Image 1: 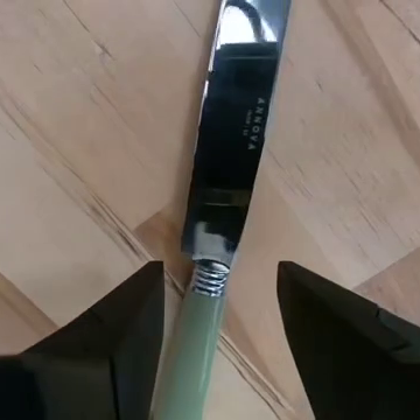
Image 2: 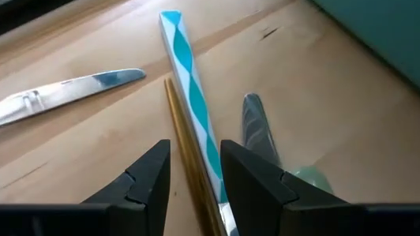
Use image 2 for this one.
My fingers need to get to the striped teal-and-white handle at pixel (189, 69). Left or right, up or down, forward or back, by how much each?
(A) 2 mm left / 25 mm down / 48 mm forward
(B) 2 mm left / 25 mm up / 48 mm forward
B
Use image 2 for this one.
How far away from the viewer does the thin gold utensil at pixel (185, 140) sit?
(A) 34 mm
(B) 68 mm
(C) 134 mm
C
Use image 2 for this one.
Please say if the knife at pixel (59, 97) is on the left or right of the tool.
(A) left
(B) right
A
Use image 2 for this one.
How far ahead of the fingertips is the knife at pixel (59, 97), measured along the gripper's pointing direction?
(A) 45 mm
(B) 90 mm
A
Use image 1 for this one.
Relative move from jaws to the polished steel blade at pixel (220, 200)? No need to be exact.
1 mm left / 19 mm up / 11 mm forward
